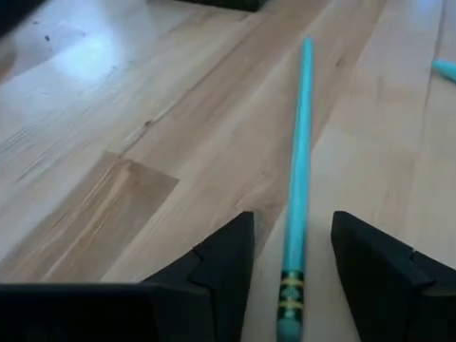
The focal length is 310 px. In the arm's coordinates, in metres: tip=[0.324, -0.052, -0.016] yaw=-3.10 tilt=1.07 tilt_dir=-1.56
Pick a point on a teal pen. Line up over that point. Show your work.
Teal pen: pixel (289, 327)
Where the gripper would land: (295, 227)
Gap right in the picture ≈ -0.003 m
Gap up in the picture ≈ -0.034 m
Picture right, in the arm's axes = (cos(yaw), sin(yaw)) = (cos(-3.10), sin(-3.10)) = (-0.999, -0.042)
Picture up, in the arm's axes = (-sin(yaw), cos(yaw)) = (0.042, -0.999)
Move = gap right × picture right + gap up × picture up = -0.003 × (-0.999, -0.042) + (-0.034) × (0.042, -0.999) = (0.002, 0.034) m
Target = tip + move = (0.324, -0.052) + (0.002, 0.034) = (0.326, -0.018) m
Distance to move = √(0.002² + 0.034²) = 0.034 m
Lined up to begin with (within 0.02 m)? 0.034 ≥ 0.02, so no
